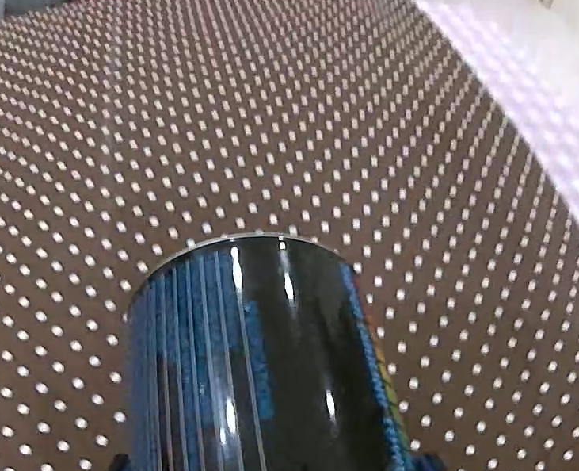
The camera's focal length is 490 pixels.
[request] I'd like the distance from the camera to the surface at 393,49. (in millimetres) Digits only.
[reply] 345
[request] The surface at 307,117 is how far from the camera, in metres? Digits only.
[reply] 0.278
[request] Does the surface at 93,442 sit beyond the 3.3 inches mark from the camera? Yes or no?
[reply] Yes
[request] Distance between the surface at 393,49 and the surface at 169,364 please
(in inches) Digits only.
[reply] 12.5
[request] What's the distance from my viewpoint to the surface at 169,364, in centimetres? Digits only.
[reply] 9.5
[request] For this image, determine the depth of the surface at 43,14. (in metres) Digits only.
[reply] 0.353
